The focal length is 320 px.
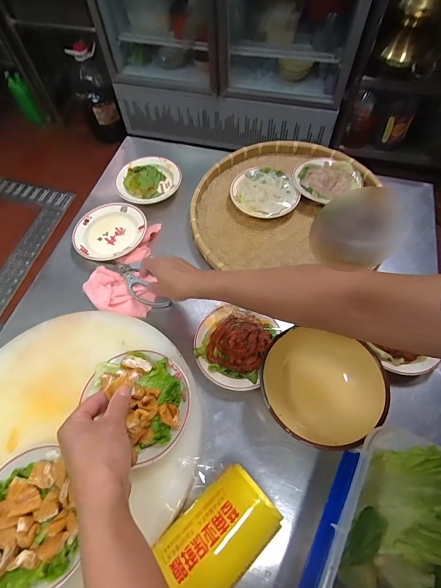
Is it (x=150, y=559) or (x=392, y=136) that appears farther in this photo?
(x=392, y=136)

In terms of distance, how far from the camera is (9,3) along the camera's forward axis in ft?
3.946

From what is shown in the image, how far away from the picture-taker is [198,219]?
675 millimetres

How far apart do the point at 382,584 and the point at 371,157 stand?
1826mm

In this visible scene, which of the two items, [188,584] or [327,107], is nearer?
[188,584]

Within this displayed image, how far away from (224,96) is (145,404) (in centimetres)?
151.2

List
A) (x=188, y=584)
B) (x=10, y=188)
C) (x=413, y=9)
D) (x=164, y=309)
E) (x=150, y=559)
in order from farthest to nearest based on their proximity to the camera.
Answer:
(x=10, y=188)
(x=413, y=9)
(x=164, y=309)
(x=188, y=584)
(x=150, y=559)

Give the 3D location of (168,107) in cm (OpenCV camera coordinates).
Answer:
(-25.2, -89.5, 152.2)

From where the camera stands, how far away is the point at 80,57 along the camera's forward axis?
1.370m

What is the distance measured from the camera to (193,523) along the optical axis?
368 mm

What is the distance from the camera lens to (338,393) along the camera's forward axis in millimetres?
469

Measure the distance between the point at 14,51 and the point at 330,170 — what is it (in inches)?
61.35

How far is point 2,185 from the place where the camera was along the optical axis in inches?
63.40

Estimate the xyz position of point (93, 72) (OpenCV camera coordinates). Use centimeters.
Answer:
(-56.7, -99.2, 141.7)

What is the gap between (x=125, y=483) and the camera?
28.6 cm

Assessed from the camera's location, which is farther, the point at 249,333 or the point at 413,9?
the point at 413,9

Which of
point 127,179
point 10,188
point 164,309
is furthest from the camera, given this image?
point 10,188

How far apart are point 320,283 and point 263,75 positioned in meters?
1.544

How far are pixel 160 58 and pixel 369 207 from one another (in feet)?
4.353

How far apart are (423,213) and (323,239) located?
21.7 cm

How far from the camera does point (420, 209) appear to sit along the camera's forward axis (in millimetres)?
666

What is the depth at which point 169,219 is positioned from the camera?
707 mm

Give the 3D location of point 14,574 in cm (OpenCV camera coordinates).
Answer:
(-22.0, 30.0, 33.8)
